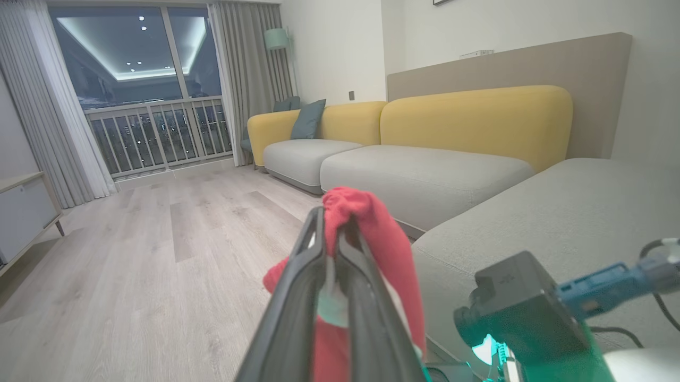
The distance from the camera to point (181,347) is 33.8 in.
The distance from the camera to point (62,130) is 97.1 in.
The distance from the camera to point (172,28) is 131.8 in.
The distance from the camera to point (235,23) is 137.3 in.
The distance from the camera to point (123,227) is 77.1 in.
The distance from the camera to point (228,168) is 147.3 in.
